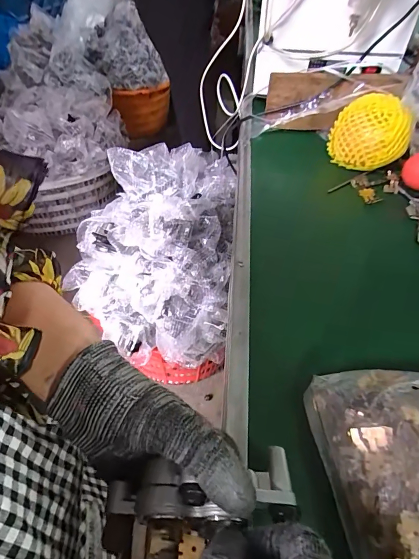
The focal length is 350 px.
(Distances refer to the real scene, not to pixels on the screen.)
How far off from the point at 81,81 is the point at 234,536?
1835mm

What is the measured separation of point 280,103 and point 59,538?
599mm

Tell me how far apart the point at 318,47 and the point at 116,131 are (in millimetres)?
910

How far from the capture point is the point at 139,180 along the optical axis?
2.578 ft

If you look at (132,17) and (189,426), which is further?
(132,17)

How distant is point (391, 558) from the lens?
0.21 meters

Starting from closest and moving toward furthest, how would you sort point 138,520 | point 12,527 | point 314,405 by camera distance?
point 12,527 < point 138,520 < point 314,405

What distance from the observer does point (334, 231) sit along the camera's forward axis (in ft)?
1.55

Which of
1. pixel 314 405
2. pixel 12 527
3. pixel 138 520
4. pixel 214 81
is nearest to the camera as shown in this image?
pixel 12 527

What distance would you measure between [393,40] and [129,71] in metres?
1.61

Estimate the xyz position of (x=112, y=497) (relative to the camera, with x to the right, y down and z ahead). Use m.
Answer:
(-0.058, 0.130, 0.207)

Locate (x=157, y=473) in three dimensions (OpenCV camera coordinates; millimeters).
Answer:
(-30, 110, 198)

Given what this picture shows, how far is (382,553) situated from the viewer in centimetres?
21.0

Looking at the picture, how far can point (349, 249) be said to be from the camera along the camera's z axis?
451 millimetres

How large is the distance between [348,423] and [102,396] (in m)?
0.18

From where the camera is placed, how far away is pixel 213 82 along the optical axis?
734 mm

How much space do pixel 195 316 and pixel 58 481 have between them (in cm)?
55.6

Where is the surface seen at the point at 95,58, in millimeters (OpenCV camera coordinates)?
(-609, -1177, 1844)

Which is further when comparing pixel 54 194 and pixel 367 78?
pixel 54 194

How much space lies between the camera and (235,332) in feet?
1.13

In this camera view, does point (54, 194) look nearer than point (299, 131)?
No

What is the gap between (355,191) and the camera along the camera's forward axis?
0.50 m

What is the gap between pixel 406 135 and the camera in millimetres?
473
